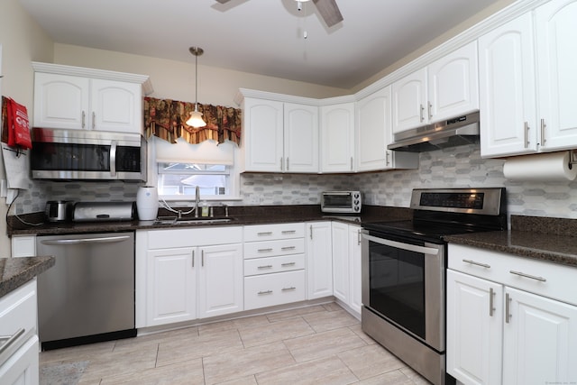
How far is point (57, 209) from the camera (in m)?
2.24
